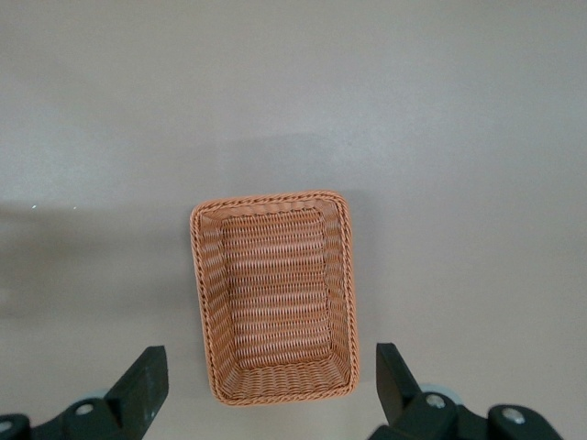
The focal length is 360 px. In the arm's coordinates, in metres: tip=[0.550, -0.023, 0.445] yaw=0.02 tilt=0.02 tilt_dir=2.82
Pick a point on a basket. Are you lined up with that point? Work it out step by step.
Basket: pixel (273, 261)
Spot straight below the gripper: (292, 228)
Gap right in the picture ≈ -0.032 m
Gap up in the picture ≈ -0.057 m
Picture right, in the arm's axes = (cos(yaw), sin(yaw)) = (cos(0.02), sin(0.02)) = (1.000, 0.020)
Picture up, in the arm's axes = (-sin(yaw), cos(yaw)) = (-0.020, 1.000)
Move = gap right × picture right + gap up × picture up = -0.032 × (1.000, 0.020) + (-0.057) × (-0.020, 1.000) = (-0.031, -0.058) m
Target = tip + move = (0.550, -0.023) + (-0.031, -0.058) = (0.519, -0.081) m
Length of the move = √((-0.031)² + (-0.058)²) = 0.066 m
Lined up (within 0.02 m)? 0.066 ≥ 0.02, so no
